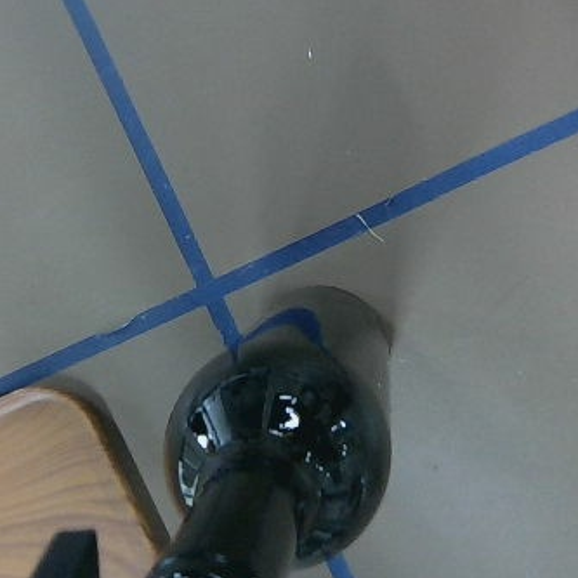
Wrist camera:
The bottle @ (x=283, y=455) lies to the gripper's left.
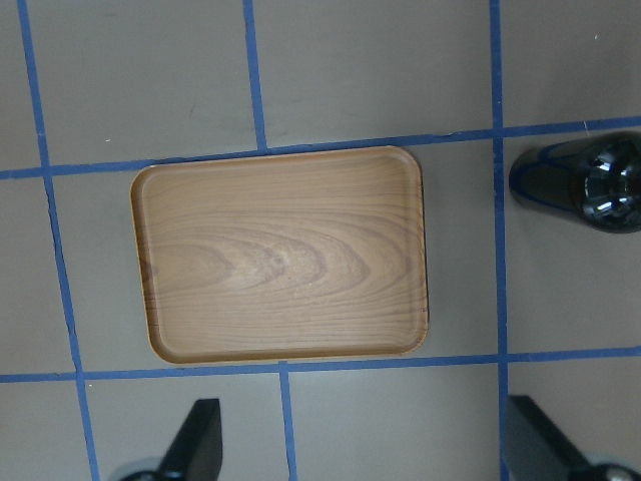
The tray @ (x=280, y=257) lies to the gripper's left.
